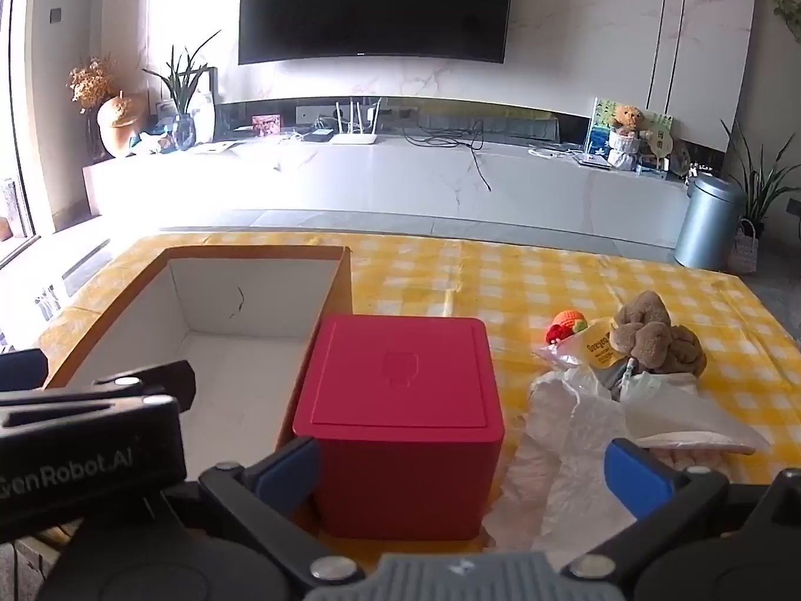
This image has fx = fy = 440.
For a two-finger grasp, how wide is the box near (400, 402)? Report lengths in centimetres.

Approximately 11.7 centimeters

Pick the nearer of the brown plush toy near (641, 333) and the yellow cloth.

The brown plush toy

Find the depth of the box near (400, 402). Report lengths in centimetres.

Approximately 25.1 centimeters

